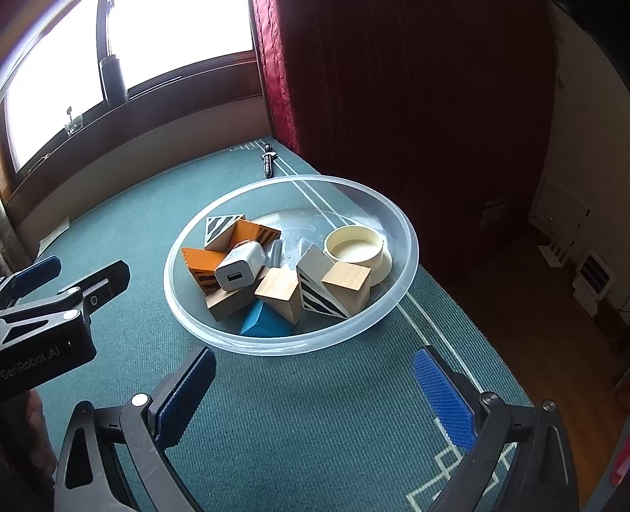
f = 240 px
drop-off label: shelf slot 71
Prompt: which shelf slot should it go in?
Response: slot 71

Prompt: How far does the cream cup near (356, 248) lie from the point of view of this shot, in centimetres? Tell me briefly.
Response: Maybe 21.3 centimetres.

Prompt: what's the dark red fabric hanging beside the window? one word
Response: curtain

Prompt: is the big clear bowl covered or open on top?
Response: open on top

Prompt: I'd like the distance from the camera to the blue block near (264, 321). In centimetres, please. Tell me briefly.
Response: It's about 16.2 centimetres away.

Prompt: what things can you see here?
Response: a clear bowl of blocks, a white charger and a cream cup on a teal cloth, with black gripper parts, a window and a dark red curtain.

